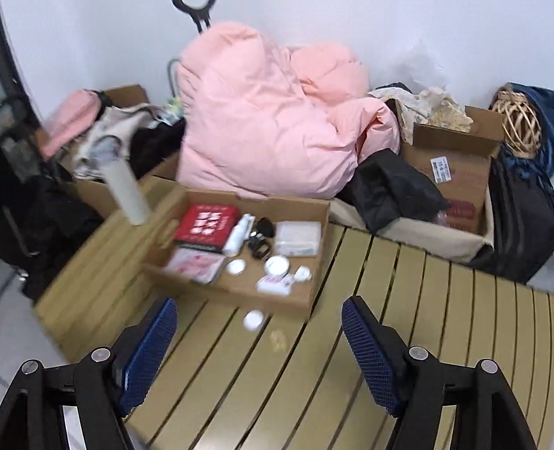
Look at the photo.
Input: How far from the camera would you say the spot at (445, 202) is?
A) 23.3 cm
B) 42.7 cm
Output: B
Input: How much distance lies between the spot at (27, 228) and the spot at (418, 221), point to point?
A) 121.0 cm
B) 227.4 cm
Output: A
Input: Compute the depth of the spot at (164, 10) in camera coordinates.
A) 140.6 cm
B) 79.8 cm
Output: B
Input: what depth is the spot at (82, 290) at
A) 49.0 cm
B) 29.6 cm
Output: A
